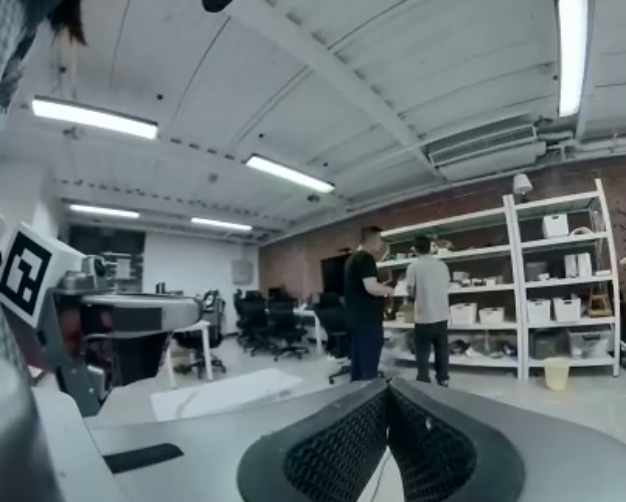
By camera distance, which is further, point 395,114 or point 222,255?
point 222,255

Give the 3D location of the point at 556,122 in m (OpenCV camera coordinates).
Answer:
(2.534, -1.579, 1.542)

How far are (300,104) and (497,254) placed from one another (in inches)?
106.41

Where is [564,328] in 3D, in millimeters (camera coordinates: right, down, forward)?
(2532, 796, 1442)

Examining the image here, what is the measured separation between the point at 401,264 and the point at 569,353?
2230mm

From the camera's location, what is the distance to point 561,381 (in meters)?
1.096

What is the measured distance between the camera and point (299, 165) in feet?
11.082

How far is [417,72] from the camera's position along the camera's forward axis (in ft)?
5.350

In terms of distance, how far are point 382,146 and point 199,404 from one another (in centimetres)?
312.1

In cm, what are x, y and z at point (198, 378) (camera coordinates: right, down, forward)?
(-174.9, 175.2, 318.8)

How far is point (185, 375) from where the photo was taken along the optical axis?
336.3cm

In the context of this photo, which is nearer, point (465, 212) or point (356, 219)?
point (465, 212)

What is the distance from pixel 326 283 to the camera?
4.318 m

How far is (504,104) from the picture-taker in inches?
65.63

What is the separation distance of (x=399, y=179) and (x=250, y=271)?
503.9 centimetres

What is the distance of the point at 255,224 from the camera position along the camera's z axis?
18.116 feet

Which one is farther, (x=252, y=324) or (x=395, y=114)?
(x=252, y=324)

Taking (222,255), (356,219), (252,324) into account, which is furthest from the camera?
(222,255)

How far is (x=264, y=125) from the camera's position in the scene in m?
2.551

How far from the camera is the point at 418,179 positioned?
11.238 ft

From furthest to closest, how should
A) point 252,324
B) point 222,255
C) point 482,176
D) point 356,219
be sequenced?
1. point 222,255
2. point 252,324
3. point 356,219
4. point 482,176

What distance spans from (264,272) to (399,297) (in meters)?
4.509

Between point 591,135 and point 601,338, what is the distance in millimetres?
2477
